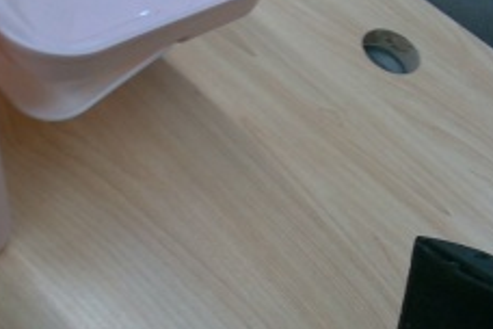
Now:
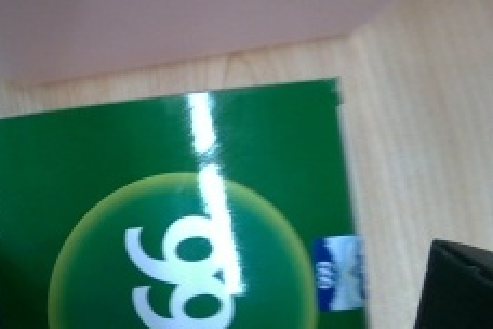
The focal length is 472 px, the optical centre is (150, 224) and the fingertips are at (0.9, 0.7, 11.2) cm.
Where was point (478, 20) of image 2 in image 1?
[94, 212]
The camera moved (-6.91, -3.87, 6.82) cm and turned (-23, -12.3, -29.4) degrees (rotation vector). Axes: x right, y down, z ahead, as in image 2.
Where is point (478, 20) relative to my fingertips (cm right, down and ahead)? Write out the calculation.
Match in image 1: (94, 212)
Lens distortion: small
Without the rotation = (94, 212) rotated by (23, 12.3, 29.4) degrees = (259, 15)
Disparity in x = 259 - 478 = -219 px
Pixels from centre = 259 - 150 = 109 px
Depth = (focal length · move right - pixels from centre · move ahead) / disparity = (472 · (-6.91) - 109 · 6.82) / (-219) = (-3261.52 - 743.38) / (-219) = -4004.9 / (-219) = 18.3 cm
Right of the camera ≈ 12.9 cm
Down from the camera ≈ -8.0 cm
Offset = (right, down, depth) - fingertips = (12.9, -8.0, 18.3) - (0.9, 0.7, 11.2) = (12.0, -8.7, 7.1) cm
If I closed now, would that point be between the fingertips? no
